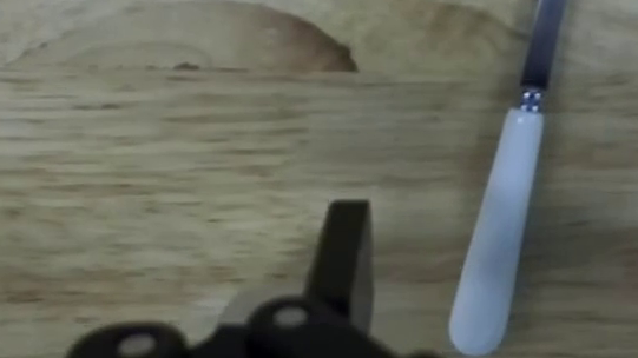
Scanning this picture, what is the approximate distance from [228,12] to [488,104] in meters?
0.062

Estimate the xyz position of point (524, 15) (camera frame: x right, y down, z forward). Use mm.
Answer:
(46, -37, 189)

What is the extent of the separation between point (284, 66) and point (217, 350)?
0.299 feet

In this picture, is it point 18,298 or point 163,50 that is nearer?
point 163,50

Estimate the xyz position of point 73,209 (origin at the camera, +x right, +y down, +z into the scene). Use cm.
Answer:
(-5.6, 0.7, 21.3)

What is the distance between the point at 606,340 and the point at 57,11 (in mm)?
150

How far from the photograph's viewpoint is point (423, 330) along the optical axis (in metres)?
0.214

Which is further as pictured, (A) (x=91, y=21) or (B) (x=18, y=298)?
(B) (x=18, y=298)

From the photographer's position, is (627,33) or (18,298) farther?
(18,298)

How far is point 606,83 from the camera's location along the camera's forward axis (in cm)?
19.1

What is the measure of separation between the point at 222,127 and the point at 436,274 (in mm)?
62

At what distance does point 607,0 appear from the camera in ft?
0.609

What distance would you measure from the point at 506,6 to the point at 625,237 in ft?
0.207

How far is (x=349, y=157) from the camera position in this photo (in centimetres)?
20.3

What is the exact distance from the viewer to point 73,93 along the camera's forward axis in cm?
20.5

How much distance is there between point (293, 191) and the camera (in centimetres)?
20.7

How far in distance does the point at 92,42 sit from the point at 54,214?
0.139 feet

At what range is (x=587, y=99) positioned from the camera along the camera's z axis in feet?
0.632

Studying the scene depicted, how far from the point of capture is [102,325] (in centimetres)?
22.1

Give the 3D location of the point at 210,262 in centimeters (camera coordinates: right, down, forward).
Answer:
(-2.5, 2.0, 21.4)

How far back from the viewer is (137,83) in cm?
20.3
